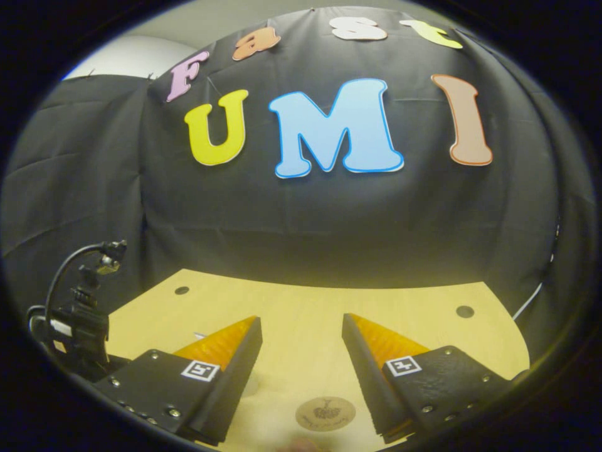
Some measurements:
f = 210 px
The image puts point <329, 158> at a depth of 0.520 m.
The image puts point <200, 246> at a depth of 0.755 m.
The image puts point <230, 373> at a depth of 0.066 m.
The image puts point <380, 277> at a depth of 0.551 m.
